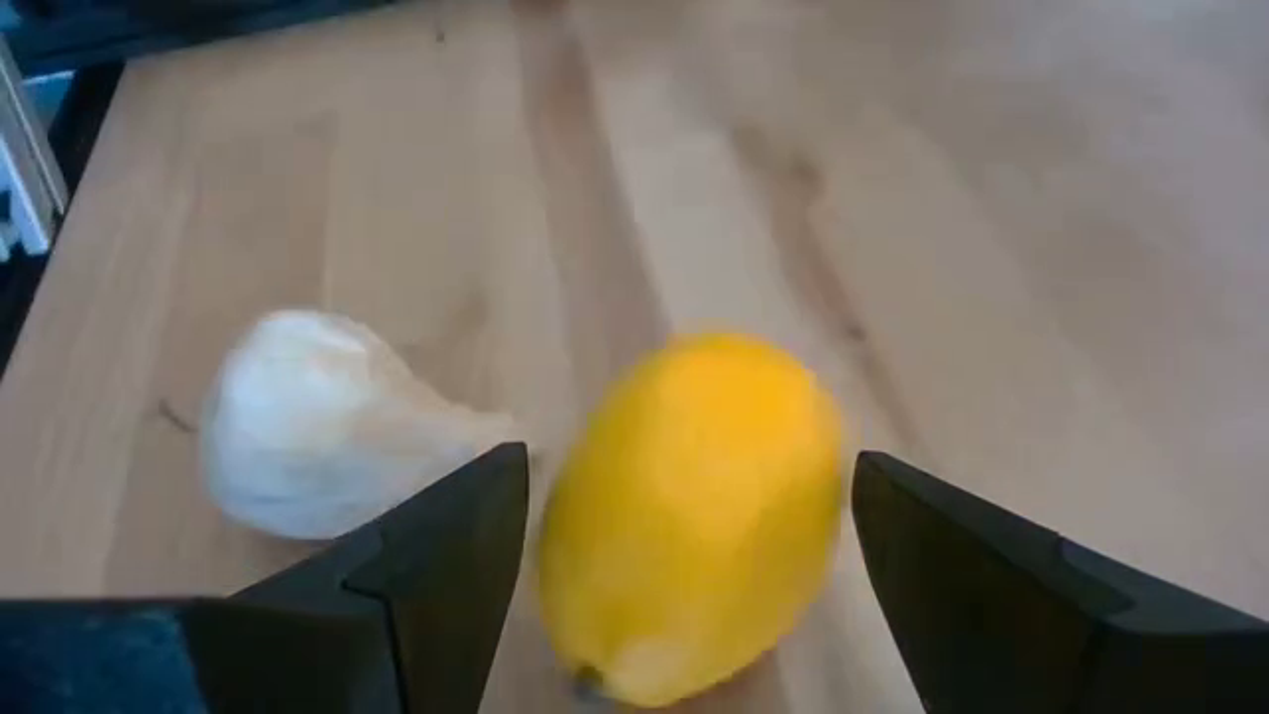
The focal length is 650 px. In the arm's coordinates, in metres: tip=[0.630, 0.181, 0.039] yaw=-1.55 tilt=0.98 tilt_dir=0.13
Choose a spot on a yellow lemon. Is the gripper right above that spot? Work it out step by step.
Yellow lemon: pixel (692, 518)
Where the gripper would land: (702, 470)
Gap right in the image ≈ -0.001 m
Gap up in the image ≈ -0.012 m
Image right, in the arm's axes = (cos(yaw), sin(yaw)) = (cos(-1.55), sin(-1.55)) = (0.021, -1.000)
Image up, in the arm's axes = (-sin(yaw), cos(yaw)) = (1.000, 0.021)
Move = gap right · image right + gap up · image up = -0.001 · (0.021, -1.000) + (-0.012) · (1.000, 0.021) = (-0.012, 0.001) m
Goal = tip + move = (0.630, 0.181) + (-0.012, 0.001) = (0.618, 0.182) m
Distance to move = √((-0.012)² + 0.001²) = 0.012 m
Lined up (within 0.02 m)? 0.012 < 0.02, so yes
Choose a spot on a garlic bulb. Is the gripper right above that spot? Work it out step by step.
Garlic bulb: pixel (318, 429)
Where the gripper would land: (702, 470)
Gap right in the image ≈ -0.070 m
Gap up in the image ≈ 0.010 m
Image right, in the arm's axes = (cos(yaw), sin(yaw)) = (cos(-1.55), sin(-1.55)) = (0.021, -1.000)
Image up, in the arm's axes = (-sin(yaw), cos(yaw)) = (1.000, 0.021)
Move = gap right · image right + gap up · image up = -0.070 · (0.021, -1.000) + 0.010 · (1.000, 0.021) = (0.009, 0.070) m
Goal = tip + move = (0.630, 0.181) + (0.009, 0.070) = (0.639, 0.251) m
Distance to move = √(0.009² + 0.070²) = 0.071 m
Lined up (within 0.02 m)? 0.071 ≥ 0.02, so no
